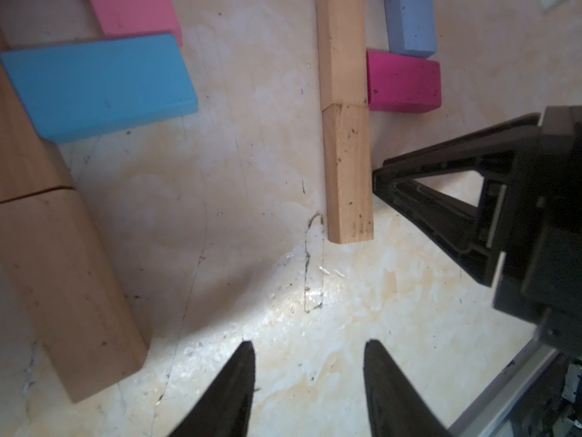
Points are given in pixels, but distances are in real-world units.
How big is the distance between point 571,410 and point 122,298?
407 mm

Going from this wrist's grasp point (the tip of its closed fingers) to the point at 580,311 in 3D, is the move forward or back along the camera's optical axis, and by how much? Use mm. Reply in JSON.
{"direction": "back", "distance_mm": 21}

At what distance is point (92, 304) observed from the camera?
0.103 m

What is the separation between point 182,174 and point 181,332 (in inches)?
2.90

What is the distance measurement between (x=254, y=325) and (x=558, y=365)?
1.080 ft

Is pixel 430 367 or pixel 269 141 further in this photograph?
pixel 430 367

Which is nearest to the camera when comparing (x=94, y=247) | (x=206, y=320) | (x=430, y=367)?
(x=94, y=247)

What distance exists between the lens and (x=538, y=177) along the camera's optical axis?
0.083 m

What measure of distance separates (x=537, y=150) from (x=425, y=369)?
0.169m

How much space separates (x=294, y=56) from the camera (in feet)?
0.466

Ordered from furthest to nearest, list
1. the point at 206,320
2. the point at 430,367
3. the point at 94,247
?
the point at 430,367, the point at 206,320, the point at 94,247

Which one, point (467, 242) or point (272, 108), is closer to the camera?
point (467, 242)

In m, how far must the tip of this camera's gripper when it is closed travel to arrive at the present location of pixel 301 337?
0.057

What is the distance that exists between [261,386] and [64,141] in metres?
0.145

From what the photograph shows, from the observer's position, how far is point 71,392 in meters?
0.102

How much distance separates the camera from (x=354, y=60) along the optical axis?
0.140m

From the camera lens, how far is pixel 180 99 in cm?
11.0

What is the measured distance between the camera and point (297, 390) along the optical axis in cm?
14.9

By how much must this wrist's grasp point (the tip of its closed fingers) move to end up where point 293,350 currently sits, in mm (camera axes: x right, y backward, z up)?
(-5, -52, -24)

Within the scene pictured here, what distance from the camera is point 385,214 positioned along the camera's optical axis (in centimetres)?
16.7

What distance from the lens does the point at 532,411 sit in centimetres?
22.8

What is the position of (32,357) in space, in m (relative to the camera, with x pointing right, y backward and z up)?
(-0.106, -0.110, -0.053)

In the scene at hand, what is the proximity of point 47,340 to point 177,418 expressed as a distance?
6.8 cm

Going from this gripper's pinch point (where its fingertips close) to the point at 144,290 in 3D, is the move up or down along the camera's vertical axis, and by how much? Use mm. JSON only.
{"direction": "up", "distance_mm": 18}

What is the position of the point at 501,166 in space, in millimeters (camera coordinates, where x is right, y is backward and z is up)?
(87, -95, 20)

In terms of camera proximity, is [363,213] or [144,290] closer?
[144,290]

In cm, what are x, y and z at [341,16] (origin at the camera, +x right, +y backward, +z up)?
(2.9, -13.6, 10.7)
